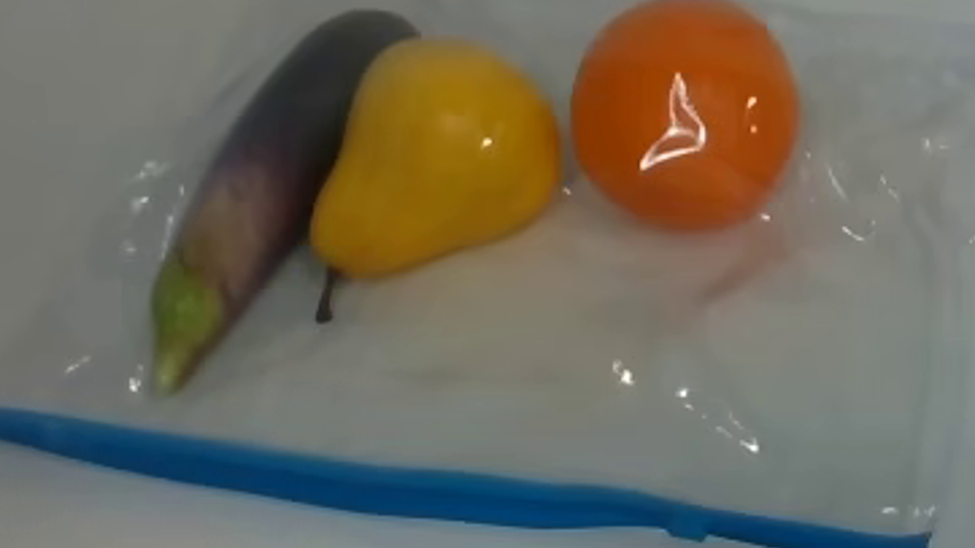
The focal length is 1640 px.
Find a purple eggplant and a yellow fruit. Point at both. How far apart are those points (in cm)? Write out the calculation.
Purple eggplant: pixel (247, 222), depth: about 52.4 cm
Yellow fruit: pixel (449, 155), depth: about 52.7 cm
Gap in the image plane: about 6.7 cm
Depth gap = 52.7 - 52.4 = 0.3 cm
Total distance = sqrt(gap in the image plane^2 + depth gap^2) = sqrt(6.7^2 + 0.3^2) = 6.7 cm
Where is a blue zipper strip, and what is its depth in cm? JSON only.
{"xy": [360, 487], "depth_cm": 48.9}
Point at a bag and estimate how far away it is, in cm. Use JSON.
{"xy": [752, 384], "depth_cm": 51.1}
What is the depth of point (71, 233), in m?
0.581
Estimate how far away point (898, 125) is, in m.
0.595
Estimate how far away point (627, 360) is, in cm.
52.1
